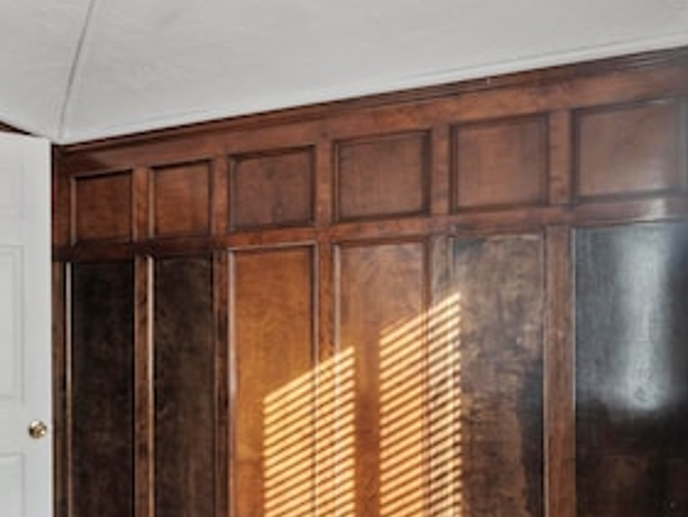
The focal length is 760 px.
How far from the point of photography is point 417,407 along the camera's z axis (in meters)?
3.05

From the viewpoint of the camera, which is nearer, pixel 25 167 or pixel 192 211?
pixel 25 167

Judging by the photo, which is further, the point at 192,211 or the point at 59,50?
the point at 192,211

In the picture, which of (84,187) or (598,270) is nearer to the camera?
(598,270)

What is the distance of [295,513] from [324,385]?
0.56 meters

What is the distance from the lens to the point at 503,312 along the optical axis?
10.00 ft

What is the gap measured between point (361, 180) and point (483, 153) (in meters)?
0.47

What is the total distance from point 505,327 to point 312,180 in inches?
38.6

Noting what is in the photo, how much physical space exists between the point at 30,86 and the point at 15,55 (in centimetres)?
28

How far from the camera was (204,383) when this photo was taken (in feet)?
10.9

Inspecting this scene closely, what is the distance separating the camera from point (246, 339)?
3299mm

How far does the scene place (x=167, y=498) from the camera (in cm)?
332

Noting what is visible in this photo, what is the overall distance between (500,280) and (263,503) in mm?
1330

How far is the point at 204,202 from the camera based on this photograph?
3.43 meters

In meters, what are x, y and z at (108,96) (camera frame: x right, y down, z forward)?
(-1.02, -0.70, 3.27)

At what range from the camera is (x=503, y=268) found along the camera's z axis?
121 inches

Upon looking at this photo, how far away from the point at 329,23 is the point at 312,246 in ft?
2.90

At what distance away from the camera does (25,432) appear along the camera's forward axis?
2.70 meters

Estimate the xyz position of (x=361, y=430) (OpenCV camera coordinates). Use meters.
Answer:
(0.06, 0.70, 3.10)

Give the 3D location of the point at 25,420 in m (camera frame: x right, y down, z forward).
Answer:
(-1.22, 0.62, 2.71)

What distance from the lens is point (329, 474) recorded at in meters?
3.12
